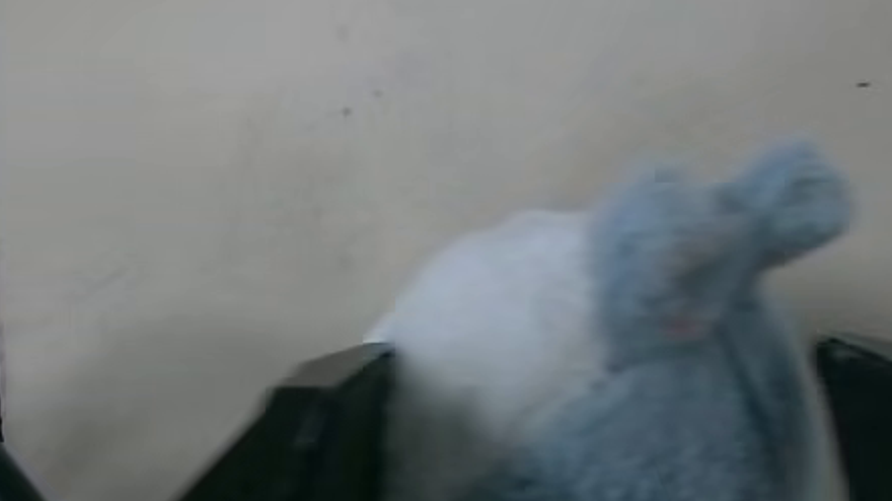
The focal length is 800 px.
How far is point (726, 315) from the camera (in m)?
0.090
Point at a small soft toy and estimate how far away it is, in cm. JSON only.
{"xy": [603, 487], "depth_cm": 8.7}
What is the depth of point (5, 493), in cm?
10.3
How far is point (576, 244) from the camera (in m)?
0.096
